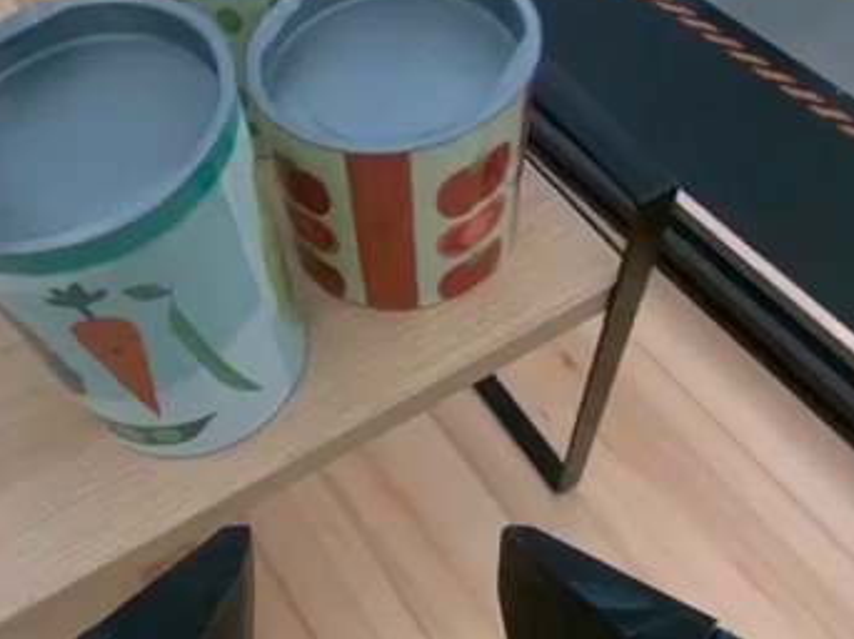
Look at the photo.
<question>For someone standing across from the camera and looking straight back at it, is the carrot-printed can at (106,225) to the left or right of the tomato-printed can at (398,126)?</question>
<answer>right</answer>
<question>From the camera's view, can you rule out the carrot-printed can at (106,225) being to the right of the tomato-printed can at (398,126)?</question>
<answer>yes</answer>
